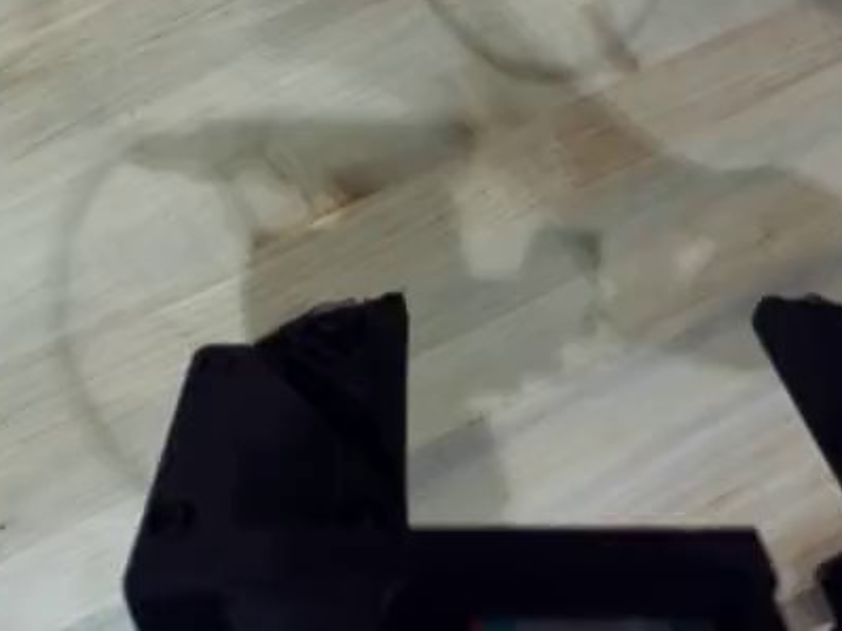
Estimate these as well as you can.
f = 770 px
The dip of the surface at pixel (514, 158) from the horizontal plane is 0°.
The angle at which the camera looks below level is 78°.
